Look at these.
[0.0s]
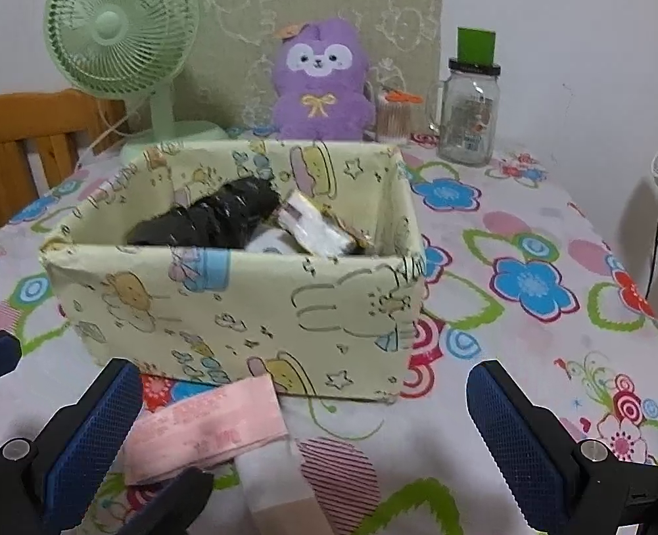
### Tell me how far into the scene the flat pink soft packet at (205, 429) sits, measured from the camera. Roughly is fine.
7 in

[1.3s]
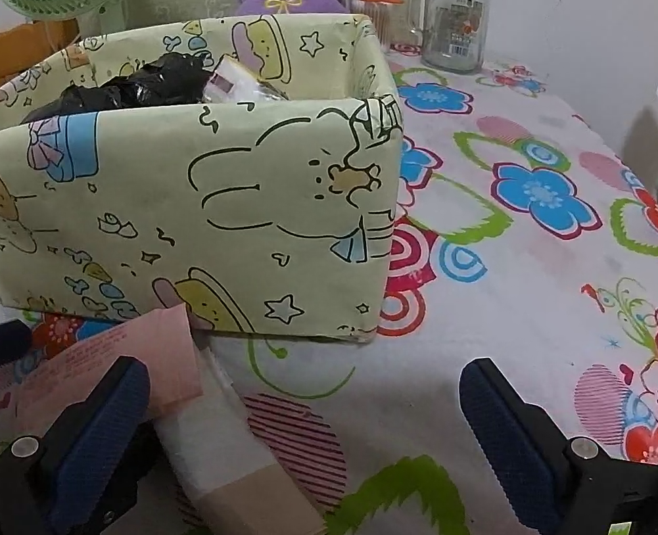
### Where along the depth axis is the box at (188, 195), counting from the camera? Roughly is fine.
4 in

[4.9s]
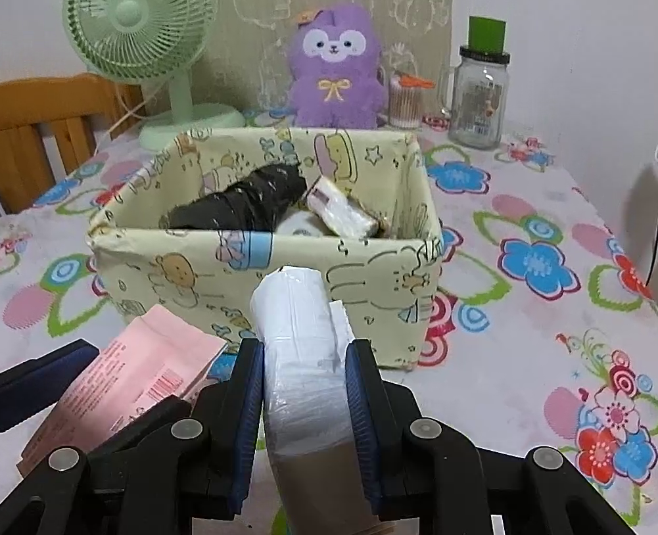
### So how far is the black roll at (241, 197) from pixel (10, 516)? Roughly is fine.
8 in

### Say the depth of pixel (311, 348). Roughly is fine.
5 in

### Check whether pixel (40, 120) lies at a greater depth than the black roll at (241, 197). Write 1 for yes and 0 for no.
1

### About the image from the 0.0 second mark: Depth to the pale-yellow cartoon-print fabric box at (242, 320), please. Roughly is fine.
7 in

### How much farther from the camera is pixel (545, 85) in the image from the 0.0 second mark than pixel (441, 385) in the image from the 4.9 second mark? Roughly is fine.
13 in

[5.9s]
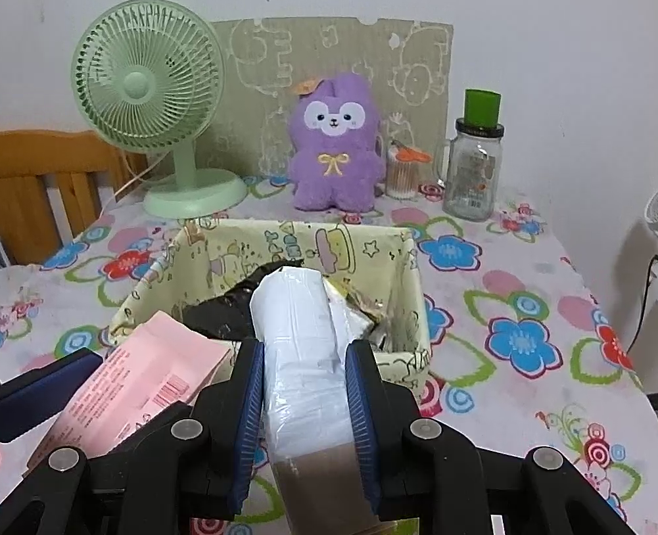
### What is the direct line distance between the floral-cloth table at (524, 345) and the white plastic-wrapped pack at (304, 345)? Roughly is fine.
12 in

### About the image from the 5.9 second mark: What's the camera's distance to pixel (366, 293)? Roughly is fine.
14 in

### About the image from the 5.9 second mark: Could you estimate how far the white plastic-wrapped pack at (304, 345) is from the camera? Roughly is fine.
5 in

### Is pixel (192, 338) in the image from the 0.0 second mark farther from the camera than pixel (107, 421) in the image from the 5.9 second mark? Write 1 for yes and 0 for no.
1

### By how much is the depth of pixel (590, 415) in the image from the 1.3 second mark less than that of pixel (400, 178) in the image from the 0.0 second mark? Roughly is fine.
4 in

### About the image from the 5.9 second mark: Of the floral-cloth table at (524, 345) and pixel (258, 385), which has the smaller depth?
pixel (258, 385)

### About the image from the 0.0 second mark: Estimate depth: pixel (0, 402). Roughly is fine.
8 in

